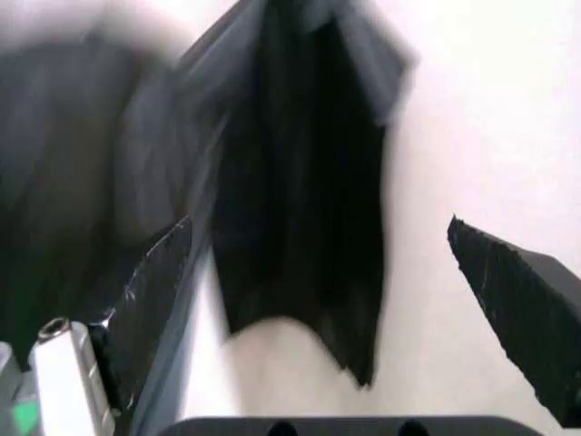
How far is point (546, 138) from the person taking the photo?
12.79 inches

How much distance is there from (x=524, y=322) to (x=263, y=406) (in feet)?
1.588

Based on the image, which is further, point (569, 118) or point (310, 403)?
point (310, 403)

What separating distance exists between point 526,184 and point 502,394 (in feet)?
0.689

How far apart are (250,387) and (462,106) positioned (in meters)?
0.444

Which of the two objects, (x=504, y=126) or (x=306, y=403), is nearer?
(x=504, y=126)

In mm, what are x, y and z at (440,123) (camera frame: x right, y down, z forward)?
(184, -87, 350)

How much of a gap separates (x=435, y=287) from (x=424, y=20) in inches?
9.72

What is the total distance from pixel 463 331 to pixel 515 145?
7.22 inches

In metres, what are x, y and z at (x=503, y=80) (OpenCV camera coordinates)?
(0.242, -0.117, 0.326)

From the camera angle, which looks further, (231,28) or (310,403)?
(310,403)

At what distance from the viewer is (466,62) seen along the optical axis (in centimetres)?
33.3

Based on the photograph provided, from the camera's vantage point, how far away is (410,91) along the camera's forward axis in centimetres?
35.3

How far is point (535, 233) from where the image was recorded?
344 mm

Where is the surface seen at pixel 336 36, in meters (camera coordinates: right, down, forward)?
(0.052, -0.145, 0.311)

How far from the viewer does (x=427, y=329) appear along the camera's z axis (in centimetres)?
39.8

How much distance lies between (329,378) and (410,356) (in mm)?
122

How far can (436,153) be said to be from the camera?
358 millimetres

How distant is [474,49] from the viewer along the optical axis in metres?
0.328

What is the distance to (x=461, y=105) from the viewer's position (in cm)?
34.2

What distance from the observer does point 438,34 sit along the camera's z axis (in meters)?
0.335
